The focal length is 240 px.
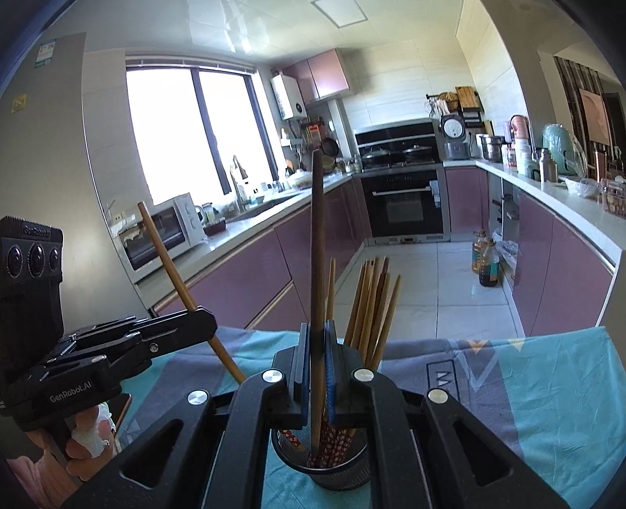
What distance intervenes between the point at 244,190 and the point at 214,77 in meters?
1.239

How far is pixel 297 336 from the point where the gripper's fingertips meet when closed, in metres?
0.288

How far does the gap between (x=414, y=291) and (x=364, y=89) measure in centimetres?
238.3

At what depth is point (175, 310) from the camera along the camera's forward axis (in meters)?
0.714

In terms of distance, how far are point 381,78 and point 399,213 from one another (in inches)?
66.54

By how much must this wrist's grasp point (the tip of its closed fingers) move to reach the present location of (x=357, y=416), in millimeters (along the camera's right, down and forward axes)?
(13, 10, -63)

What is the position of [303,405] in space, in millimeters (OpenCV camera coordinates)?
(-3, 42, 68)

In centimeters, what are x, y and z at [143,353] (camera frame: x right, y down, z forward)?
(-8.1, 3.9, 8.9)

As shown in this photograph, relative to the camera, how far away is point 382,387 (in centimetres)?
7.1

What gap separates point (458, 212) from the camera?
2004 mm

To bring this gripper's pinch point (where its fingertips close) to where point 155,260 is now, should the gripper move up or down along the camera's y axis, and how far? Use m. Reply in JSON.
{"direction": "up", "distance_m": 0.080}

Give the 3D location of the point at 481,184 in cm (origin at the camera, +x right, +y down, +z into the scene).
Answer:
(155.2, -81.1, 174.2)

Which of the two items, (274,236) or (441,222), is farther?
(441,222)

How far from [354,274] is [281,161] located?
4.520ft

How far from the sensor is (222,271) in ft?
2.997

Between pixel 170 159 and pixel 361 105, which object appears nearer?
pixel 170 159

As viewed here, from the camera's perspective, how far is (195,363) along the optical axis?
0.394m

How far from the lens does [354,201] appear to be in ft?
7.838

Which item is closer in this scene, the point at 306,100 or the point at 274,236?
the point at 274,236

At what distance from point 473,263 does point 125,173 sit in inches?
96.94

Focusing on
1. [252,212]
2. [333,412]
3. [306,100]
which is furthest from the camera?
[306,100]

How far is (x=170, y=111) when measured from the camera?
4.015 ft

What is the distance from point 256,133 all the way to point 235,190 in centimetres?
97.7

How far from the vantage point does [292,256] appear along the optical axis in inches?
53.96

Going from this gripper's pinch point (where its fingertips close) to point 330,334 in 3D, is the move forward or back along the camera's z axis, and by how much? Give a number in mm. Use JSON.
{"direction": "back", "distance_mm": 23}

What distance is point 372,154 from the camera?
228.9 cm

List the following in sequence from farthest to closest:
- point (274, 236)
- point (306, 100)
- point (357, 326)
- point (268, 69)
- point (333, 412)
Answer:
point (306, 100)
point (268, 69)
point (274, 236)
point (357, 326)
point (333, 412)
